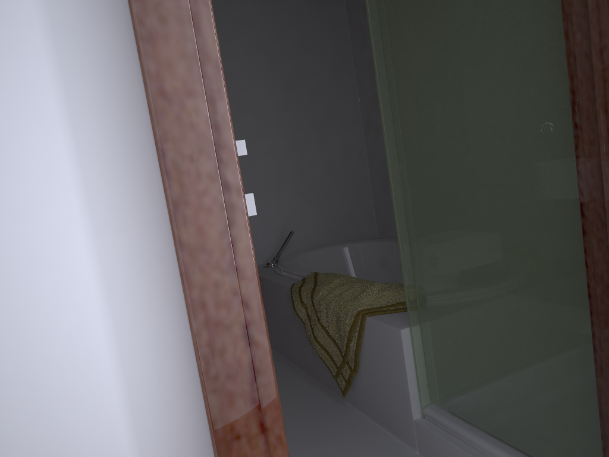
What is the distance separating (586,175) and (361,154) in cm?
276

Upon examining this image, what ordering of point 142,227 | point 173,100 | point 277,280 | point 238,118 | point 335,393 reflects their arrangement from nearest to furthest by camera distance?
point 173,100
point 142,227
point 335,393
point 277,280
point 238,118

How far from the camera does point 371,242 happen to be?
345 centimetres

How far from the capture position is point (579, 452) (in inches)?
50.2

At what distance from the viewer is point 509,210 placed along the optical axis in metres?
1.33

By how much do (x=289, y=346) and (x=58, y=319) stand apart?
2367 millimetres

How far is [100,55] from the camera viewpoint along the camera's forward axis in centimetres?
55

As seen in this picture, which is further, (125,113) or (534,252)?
(534,252)

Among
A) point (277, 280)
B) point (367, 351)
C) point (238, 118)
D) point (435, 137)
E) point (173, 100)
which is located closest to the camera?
point (173, 100)

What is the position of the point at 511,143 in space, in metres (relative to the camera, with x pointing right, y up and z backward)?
(0.50, 0.21, -1.28)

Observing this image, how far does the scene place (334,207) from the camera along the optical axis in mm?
3657

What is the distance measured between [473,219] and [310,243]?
2.19 meters

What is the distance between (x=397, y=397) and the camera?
1.90m

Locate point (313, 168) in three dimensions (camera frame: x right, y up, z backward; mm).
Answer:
(63, 410, -3578)

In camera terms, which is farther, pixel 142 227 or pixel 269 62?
pixel 269 62

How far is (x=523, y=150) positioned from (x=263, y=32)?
2510mm

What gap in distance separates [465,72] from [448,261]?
549 millimetres

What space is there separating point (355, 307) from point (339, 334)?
0.19m

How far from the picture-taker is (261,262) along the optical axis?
345 centimetres

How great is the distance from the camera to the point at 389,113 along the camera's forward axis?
5.59 ft

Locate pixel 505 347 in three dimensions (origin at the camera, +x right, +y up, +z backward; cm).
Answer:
(55, -32, -144)

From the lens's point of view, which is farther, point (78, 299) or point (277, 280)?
point (277, 280)

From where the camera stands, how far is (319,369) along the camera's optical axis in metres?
2.53
